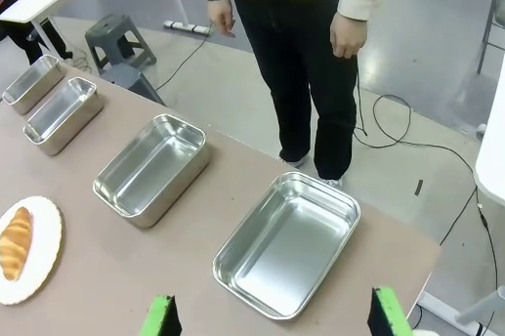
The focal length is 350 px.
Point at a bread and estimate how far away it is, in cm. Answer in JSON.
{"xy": [15, 240], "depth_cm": 53.5}
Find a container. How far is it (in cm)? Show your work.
Position in the image: (279, 254)
Edges: (248, 215), (328, 270)
Span in pixels = sqrt((328 - 248)^2 + (270 - 215)^2) = 97 px
True span ≈ 13.1 cm
Depth = focal length * true span / span in pixels = 350 * 13.1 / 97 = 47.3 cm
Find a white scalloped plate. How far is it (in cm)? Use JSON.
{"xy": [8, 293], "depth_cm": 51.3}
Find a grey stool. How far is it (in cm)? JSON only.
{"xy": [105, 35], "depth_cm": 204.3}
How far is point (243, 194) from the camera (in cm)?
54.1
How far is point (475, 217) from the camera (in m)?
1.349
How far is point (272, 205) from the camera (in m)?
0.489
